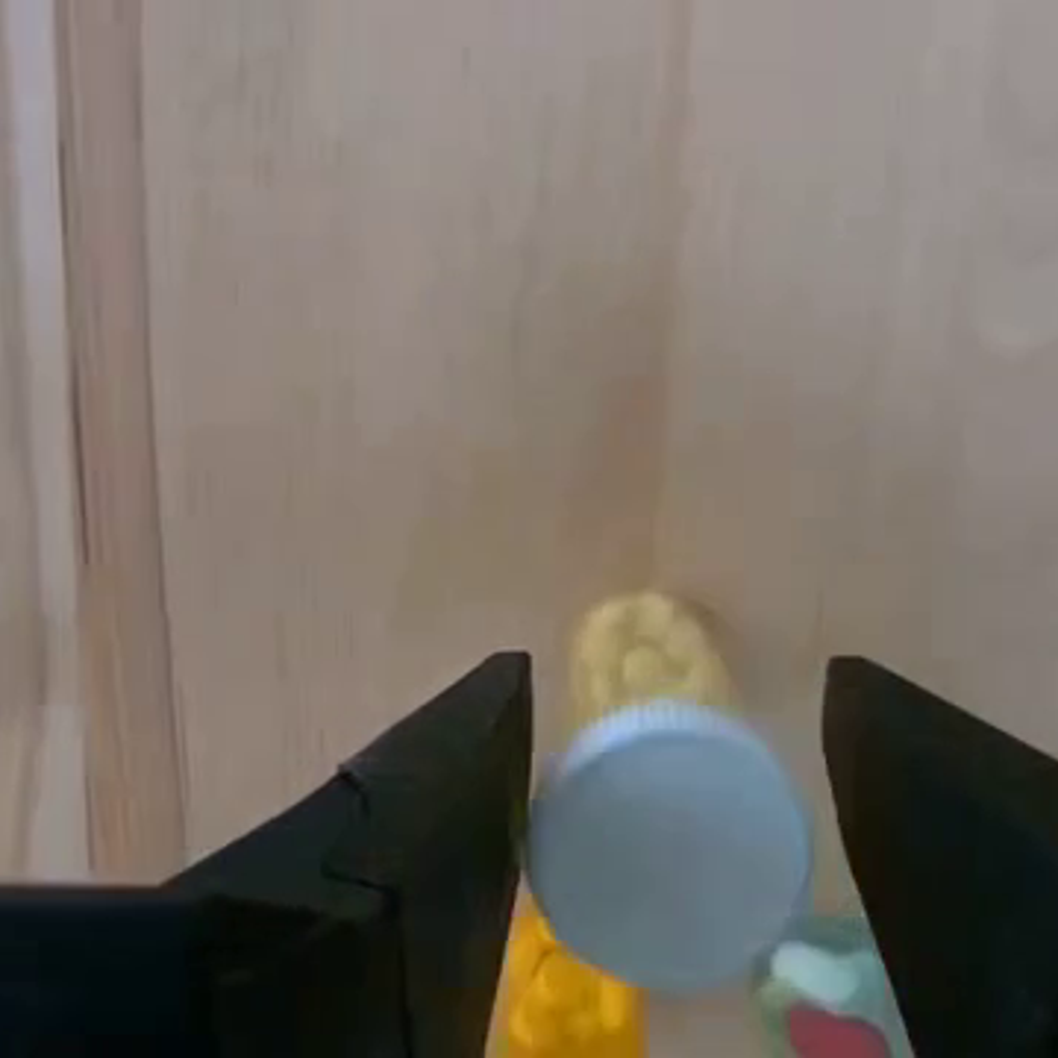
the white cap breadth: 3 cm
